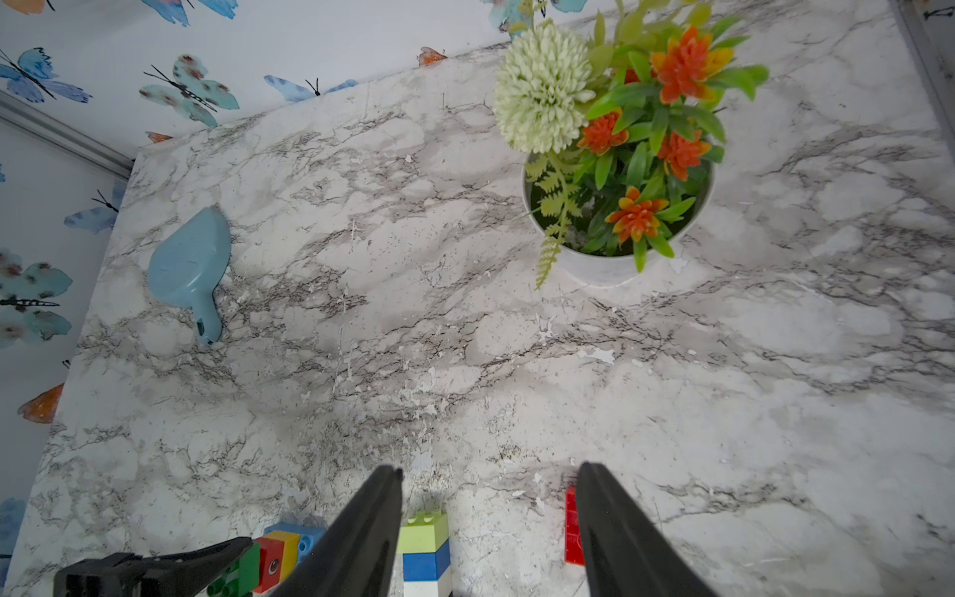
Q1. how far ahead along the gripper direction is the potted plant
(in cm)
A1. 12.9

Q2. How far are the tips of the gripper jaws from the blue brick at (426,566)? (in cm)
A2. 24.9

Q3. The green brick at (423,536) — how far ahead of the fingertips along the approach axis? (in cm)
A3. 10.9

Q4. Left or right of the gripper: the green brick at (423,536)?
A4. left

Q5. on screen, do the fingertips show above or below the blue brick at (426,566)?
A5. above

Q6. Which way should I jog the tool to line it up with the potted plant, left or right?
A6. right

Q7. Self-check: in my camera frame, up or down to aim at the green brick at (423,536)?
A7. down

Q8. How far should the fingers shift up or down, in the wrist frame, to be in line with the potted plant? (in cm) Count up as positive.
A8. 9.3

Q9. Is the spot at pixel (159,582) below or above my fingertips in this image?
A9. below

